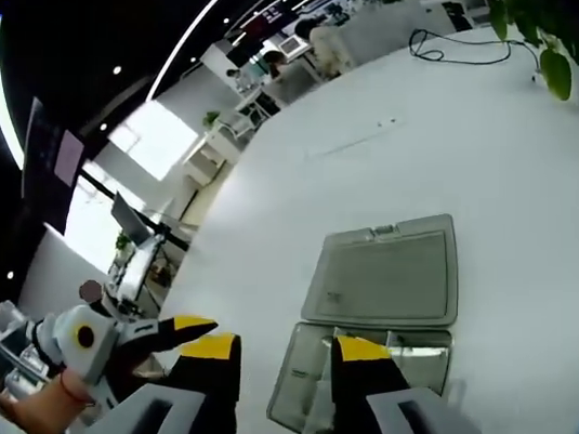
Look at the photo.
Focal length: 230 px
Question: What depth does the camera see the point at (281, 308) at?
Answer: 0.314 metres

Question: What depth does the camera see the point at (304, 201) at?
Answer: 0.442 metres

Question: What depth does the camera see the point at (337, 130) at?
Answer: 0.543 metres

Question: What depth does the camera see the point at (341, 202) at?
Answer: 0.369 metres

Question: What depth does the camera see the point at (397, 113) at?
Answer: 0.414 metres

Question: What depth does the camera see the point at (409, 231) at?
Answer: 0.223 metres

